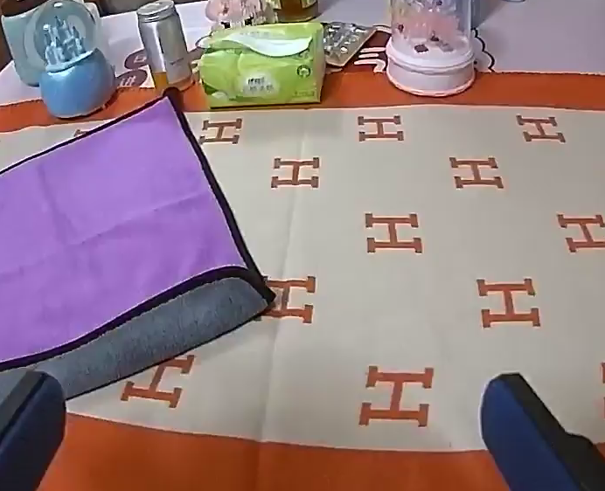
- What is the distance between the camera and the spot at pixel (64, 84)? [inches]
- Roughly 23.7 inches
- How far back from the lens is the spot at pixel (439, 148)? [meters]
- Roughly 0.521 meters
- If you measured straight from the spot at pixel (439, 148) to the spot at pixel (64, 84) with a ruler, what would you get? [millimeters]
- Roughly 456 millimeters
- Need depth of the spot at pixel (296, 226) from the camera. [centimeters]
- Roughly 47.1 centimeters
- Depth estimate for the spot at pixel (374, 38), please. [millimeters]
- Roughly 689 millimeters
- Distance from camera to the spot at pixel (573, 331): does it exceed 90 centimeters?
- Nope
